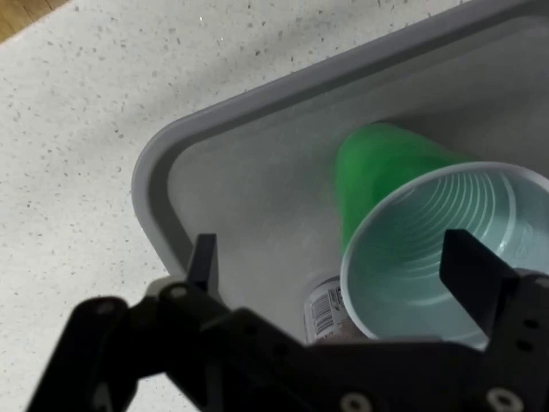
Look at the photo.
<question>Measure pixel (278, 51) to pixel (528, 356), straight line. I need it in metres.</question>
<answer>0.207 m.</answer>
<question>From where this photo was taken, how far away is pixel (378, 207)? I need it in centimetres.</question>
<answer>15.4 cm.</answer>
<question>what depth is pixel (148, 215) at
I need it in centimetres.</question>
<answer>27.1 cm.</answer>
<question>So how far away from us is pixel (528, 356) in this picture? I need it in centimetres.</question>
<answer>8.3 cm.</answer>
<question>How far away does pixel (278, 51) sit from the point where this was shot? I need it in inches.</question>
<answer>9.7 in.</answer>
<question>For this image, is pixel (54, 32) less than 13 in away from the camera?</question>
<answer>Yes.</answer>
